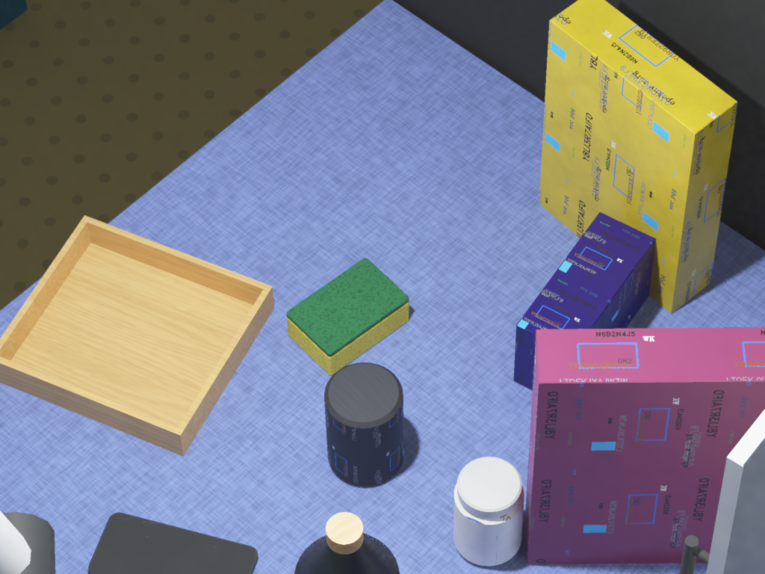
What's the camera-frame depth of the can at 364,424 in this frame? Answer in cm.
233 cm.
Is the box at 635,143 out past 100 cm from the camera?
Yes.
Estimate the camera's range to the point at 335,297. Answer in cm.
250 cm.
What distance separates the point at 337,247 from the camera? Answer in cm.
259 cm.
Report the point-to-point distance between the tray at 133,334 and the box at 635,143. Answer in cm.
54 cm.
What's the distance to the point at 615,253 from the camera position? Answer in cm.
245 cm.
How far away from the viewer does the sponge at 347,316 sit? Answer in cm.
249 cm.
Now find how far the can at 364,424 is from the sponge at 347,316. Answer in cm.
19 cm.
